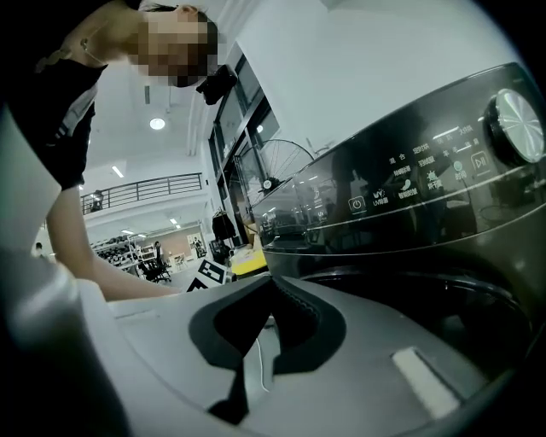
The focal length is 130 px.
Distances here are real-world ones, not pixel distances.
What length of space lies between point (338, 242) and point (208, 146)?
216.84 inches

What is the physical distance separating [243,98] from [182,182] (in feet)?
13.29

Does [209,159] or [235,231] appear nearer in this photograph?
[235,231]

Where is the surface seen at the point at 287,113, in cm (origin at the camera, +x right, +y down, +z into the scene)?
(13.6, -97.0, 106.2)

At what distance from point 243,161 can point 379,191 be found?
281.4 cm

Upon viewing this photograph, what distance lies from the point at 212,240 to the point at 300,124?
13.883 feet

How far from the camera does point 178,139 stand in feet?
13.75

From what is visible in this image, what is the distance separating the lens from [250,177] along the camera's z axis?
2.47m

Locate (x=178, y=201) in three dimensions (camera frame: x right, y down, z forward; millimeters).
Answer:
(-3659, -506, 4345)

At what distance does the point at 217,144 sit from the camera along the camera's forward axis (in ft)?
12.26

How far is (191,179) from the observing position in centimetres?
480.8

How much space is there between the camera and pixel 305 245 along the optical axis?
213 millimetres

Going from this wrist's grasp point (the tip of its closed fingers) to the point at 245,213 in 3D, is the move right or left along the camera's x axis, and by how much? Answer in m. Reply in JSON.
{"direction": "left", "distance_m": 0.694}

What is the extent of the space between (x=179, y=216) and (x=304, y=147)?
6.59m

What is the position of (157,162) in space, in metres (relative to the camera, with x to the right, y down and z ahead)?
(-4.793, -2.135, 4.066)

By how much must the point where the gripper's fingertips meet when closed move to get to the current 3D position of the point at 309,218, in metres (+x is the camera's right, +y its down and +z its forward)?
(0.063, -0.047, 0.089)

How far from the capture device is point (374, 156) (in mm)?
105

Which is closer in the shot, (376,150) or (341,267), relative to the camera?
(376,150)

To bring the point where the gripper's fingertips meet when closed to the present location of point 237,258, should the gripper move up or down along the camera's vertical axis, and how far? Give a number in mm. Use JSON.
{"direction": "down", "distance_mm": 365}

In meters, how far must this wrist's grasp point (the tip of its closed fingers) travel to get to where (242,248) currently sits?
1.70

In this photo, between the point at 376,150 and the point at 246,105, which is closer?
the point at 376,150

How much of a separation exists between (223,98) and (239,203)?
10.317 ft

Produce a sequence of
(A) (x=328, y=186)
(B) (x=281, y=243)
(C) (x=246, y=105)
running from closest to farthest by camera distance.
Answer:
(A) (x=328, y=186)
(B) (x=281, y=243)
(C) (x=246, y=105)

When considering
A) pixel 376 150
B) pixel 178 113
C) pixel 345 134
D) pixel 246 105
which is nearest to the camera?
pixel 376 150

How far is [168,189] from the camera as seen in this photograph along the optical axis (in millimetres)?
4207

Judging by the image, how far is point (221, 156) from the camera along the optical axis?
142.60 inches

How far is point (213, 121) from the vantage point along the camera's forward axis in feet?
11.76
